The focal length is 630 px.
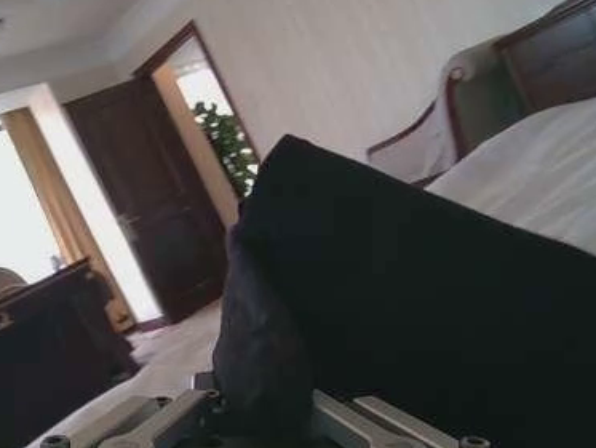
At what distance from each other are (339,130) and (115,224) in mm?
1844

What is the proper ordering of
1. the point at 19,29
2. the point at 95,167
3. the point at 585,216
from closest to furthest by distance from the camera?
the point at 585,216, the point at 19,29, the point at 95,167

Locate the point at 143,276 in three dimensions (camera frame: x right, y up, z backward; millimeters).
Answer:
(-1207, -405, -4751)

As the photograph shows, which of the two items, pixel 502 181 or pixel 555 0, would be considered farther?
pixel 555 0

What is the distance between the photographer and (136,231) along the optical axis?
4.768 meters

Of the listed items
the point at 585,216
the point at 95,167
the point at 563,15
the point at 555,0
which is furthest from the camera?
the point at 95,167

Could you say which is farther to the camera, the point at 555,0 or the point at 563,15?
the point at 555,0

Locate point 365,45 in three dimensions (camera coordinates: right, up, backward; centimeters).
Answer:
(39.1, 107.6, -389.9)

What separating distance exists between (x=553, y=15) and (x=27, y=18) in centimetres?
310.9

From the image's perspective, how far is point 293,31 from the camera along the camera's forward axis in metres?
4.160

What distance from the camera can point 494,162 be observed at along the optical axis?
4.200 ft

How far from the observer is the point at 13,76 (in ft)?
14.634

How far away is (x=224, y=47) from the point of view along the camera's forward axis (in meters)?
4.540

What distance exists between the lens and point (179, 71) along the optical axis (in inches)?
198.65

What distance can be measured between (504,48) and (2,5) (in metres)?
2.833

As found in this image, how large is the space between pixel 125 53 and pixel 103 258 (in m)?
1.714

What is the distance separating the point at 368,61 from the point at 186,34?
1.501 metres

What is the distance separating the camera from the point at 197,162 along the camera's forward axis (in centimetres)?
531.6

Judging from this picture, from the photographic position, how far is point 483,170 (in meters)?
1.255

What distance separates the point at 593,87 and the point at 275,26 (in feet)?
6.855

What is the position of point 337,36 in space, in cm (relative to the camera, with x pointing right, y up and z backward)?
(23.5, 116.5, -398.4)

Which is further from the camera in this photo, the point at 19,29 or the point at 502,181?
the point at 19,29

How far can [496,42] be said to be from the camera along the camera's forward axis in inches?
118.80
